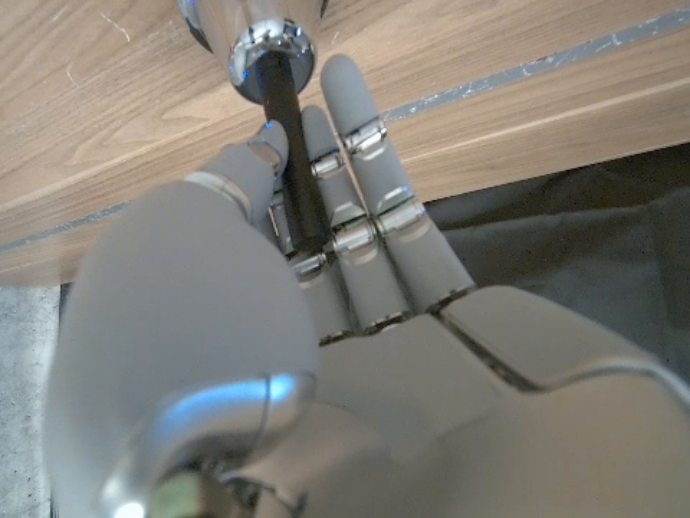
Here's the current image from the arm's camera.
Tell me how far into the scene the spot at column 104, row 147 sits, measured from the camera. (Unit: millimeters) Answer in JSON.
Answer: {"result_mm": 270}
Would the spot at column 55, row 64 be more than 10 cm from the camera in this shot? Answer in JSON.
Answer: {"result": true}
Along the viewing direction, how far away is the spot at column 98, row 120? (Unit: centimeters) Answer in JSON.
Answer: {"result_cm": 23.6}
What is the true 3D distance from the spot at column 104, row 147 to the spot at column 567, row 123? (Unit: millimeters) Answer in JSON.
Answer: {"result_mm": 478}
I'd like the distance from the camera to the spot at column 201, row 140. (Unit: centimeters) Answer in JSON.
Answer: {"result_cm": 29.0}
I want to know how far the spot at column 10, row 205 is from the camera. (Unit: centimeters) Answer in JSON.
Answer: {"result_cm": 32.8}
